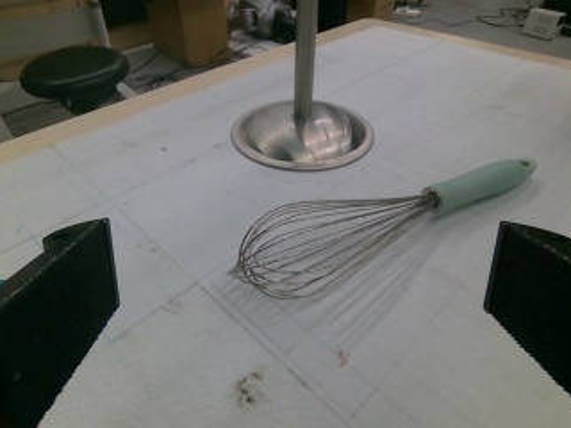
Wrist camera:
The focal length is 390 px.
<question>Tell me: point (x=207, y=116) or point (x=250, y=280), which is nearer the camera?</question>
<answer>Point (x=250, y=280), I think.</answer>
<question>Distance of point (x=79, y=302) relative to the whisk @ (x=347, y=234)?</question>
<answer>Approximately 237 millimeters.</answer>
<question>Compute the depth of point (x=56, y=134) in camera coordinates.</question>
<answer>I'd say 405 millimeters.</answer>
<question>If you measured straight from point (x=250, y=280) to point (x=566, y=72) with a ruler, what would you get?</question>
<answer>555 millimeters</answer>
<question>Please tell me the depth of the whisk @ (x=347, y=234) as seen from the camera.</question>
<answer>The camera is 298 millimeters from the whisk @ (x=347, y=234).</answer>
